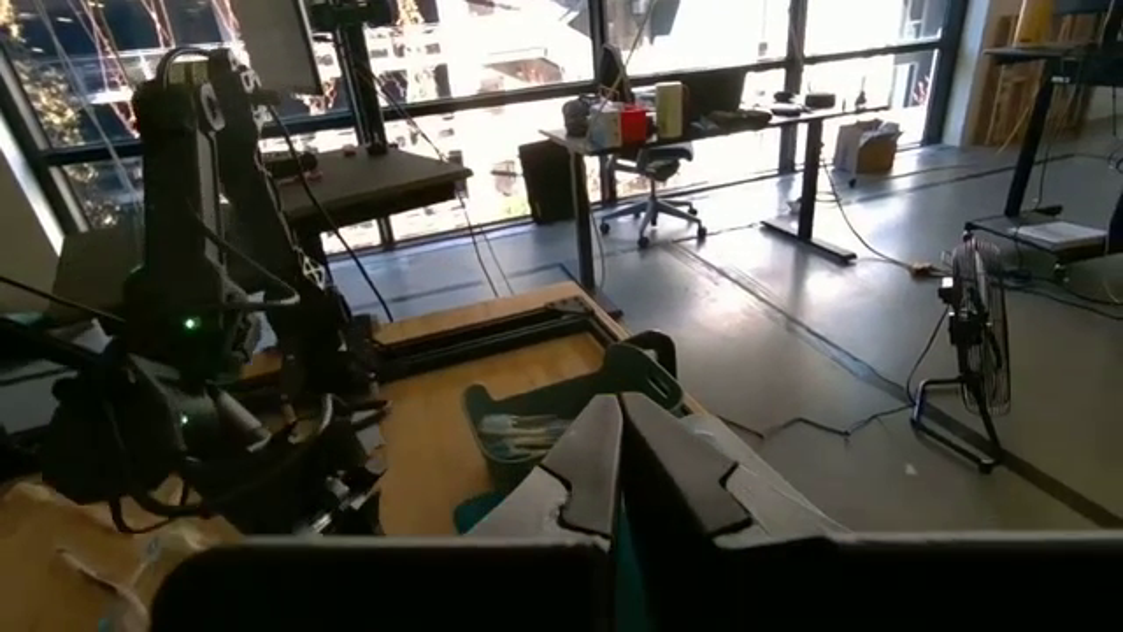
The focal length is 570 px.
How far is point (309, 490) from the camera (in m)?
0.369
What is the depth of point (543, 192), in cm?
377.2
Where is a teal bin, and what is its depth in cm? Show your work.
Pixel: (539, 411)
Edges: (480, 443), (654, 361)
Apparent size = √((654 - 480)² + (443 - 361)²) = 192 px
Physical size ≈ 20.4 cm
Depth = focal length × physical size / apparent size = 570 × 20.4 / 192 = 60.6 cm
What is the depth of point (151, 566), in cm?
50.3
